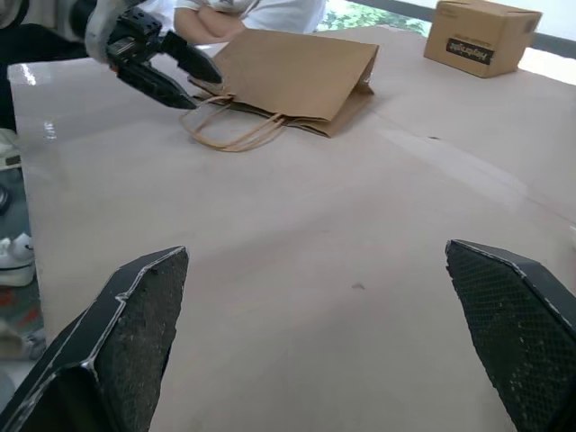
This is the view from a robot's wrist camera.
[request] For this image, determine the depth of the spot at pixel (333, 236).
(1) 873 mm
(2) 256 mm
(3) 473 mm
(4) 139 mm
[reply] (2) 256 mm
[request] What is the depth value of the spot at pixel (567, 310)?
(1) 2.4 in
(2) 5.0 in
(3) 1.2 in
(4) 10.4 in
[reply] (1) 2.4 in
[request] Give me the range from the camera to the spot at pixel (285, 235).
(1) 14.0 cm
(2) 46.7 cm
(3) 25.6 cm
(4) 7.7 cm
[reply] (3) 25.6 cm
